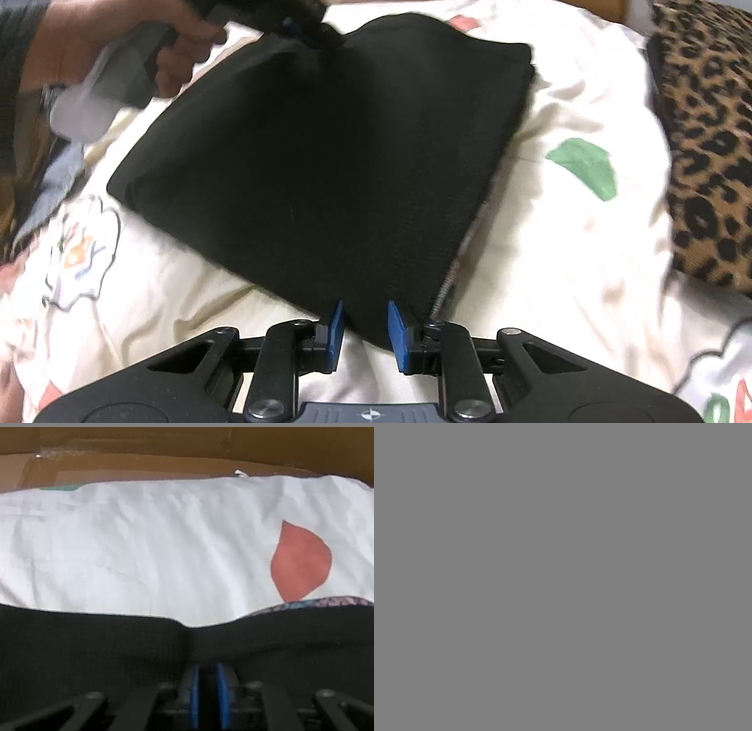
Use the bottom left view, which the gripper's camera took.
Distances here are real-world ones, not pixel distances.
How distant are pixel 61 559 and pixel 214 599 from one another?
108mm

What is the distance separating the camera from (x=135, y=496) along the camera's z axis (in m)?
0.258

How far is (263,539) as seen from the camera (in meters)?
0.246

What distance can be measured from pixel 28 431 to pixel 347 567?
0.346m

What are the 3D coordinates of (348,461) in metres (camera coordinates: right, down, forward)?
(0.190, -0.143, 0.334)

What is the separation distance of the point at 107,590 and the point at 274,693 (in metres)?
0.141

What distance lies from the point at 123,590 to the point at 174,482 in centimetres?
11.9

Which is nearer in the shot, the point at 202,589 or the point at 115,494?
the point at 202,589

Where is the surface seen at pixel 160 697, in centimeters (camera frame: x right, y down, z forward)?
(-0.8, 3.6, 9.3)

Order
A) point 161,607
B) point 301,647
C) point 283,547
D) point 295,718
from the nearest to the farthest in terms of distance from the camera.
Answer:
point 295,718 → point 301,647 → point 161,607 → point 283,547

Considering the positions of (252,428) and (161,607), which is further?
(252,428)

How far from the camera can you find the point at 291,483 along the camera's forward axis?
0.288m

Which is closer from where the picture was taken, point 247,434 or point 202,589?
point 202,589

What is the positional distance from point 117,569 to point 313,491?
19.5cm

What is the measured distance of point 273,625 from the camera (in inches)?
5.92

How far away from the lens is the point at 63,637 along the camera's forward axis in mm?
148

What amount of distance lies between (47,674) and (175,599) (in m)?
0.095

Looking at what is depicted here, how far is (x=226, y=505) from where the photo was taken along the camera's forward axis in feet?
0.863

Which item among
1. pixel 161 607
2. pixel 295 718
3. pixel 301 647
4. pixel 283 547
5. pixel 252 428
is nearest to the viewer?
pixel 295 718

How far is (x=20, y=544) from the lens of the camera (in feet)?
0.700

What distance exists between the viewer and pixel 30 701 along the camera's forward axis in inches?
4.94

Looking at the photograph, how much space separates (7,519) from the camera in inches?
8.90

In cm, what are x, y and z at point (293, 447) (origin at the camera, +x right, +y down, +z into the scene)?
(11.7, -14.8, 32.6)
